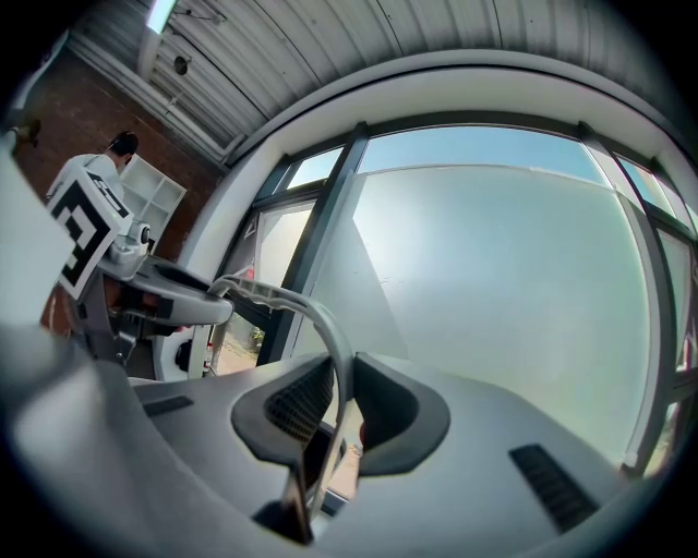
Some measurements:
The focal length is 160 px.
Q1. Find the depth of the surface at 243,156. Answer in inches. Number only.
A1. 63.6

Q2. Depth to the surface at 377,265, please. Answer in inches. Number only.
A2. 25.5

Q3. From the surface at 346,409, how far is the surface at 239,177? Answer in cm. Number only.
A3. 167.8

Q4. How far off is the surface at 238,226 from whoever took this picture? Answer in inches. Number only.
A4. 48.4

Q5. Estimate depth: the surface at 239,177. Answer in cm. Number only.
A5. 113.7

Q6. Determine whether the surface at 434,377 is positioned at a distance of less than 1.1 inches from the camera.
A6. nope

